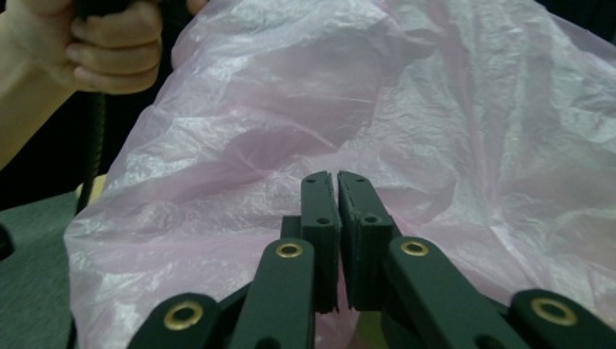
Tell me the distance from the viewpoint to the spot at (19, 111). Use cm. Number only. 23.1
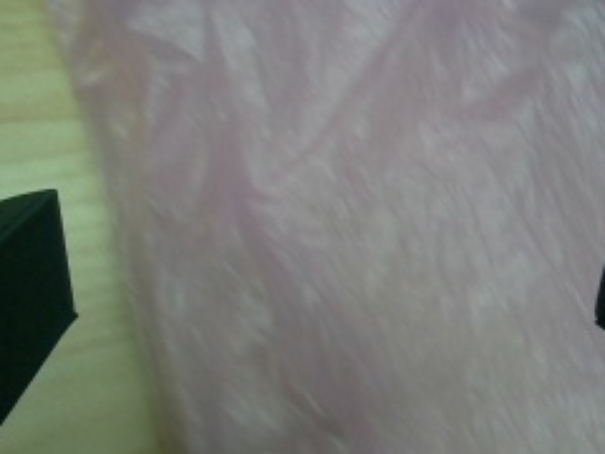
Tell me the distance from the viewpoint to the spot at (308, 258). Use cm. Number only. 14.6
